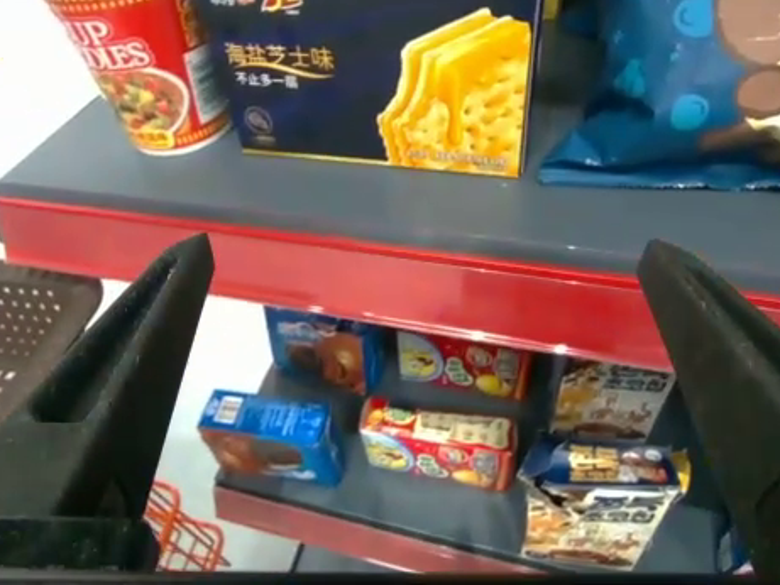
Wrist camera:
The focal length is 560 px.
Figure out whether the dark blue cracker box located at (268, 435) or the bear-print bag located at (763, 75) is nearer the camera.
bear-print bag
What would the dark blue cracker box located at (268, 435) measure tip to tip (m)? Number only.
0.149
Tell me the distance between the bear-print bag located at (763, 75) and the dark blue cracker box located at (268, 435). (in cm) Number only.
49.3
